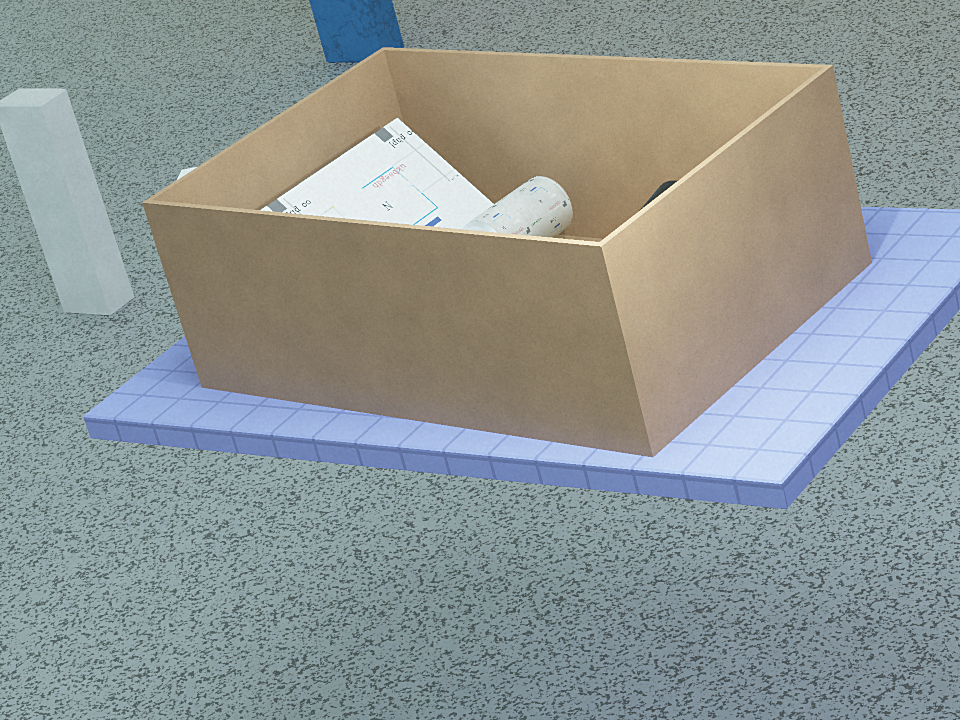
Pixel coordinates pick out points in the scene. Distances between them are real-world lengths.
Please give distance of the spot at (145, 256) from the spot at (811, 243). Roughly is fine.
2.5 metres.
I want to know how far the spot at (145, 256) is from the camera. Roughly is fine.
5.0 metres.
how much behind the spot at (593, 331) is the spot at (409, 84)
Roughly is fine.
0.6 metres.
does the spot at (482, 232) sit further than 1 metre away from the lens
Yep.
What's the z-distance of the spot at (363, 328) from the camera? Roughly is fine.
2.7 metres.
